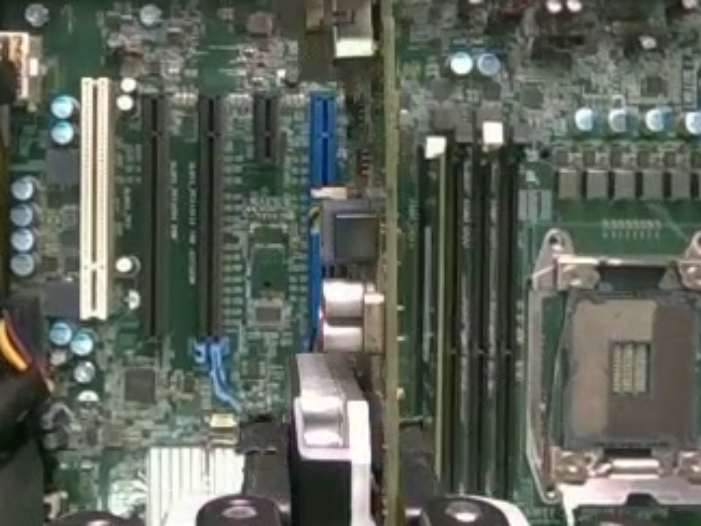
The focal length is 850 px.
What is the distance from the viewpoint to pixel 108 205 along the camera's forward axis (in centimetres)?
29.6

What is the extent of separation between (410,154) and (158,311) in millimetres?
109

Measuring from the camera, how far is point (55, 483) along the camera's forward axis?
31.5 centimetres

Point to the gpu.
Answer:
[356,311]

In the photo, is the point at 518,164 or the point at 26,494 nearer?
the point at 26,494

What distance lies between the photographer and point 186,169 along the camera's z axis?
30.8cm

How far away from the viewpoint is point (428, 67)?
0.313 meters

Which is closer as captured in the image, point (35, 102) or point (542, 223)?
point (35, 102)

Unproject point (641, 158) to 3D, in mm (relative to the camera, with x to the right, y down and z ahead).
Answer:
(108, -39, 322)

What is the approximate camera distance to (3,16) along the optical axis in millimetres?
297

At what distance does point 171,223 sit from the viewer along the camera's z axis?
1.016 feet

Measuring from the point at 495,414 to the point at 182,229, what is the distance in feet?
0.442

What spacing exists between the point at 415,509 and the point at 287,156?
0.675ft

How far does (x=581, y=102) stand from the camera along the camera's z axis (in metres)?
0.319

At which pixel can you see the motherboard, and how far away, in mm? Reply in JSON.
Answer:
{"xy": [607, 74], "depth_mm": 319}

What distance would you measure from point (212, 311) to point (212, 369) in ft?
0.074

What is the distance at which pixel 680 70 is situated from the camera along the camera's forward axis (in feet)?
1.056

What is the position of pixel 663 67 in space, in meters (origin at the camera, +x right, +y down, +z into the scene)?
(0.116, -0.073, 0.321)
